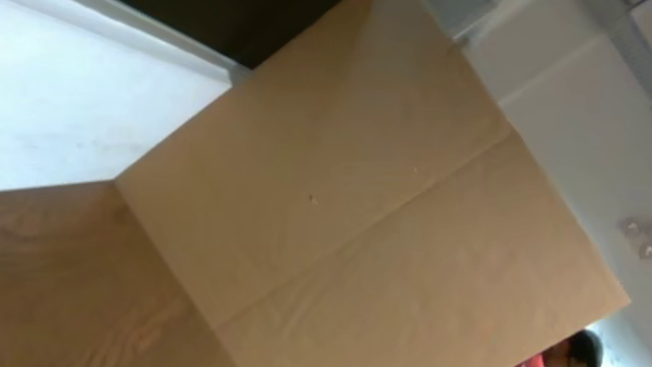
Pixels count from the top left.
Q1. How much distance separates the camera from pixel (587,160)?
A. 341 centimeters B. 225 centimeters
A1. A. 341 centimeters

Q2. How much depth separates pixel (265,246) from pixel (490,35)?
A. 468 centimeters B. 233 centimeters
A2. B. 233 centimeters

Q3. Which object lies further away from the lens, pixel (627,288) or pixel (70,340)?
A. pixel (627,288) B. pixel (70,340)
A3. A. pixel (627,288)

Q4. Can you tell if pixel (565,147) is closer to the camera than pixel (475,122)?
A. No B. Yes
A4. A. No

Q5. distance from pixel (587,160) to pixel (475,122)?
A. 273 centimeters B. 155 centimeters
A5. A. 273 centimeters

